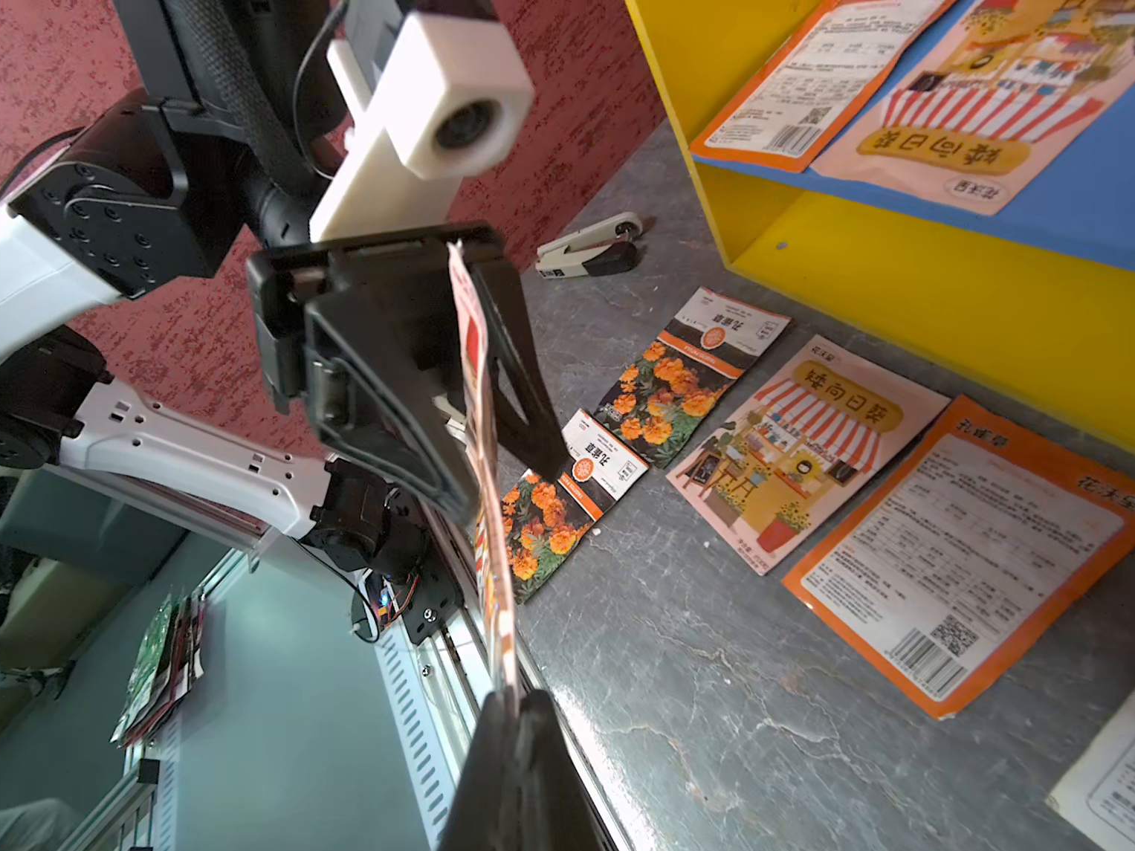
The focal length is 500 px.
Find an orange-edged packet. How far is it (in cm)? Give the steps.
Pixel: (975, 555)
Opposite edges: (867, 660), (1067, 451)
Size in pixels = √((1067 - 867)² + (660 - 451)²) = 289 px
True size ≈ 16.9 cm
Depth = focal length · true size / size in pixels = 500 · 16.9 / 289 = 29.2 cm
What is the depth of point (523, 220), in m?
0.79
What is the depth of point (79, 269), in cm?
25.3
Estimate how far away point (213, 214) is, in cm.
23.2
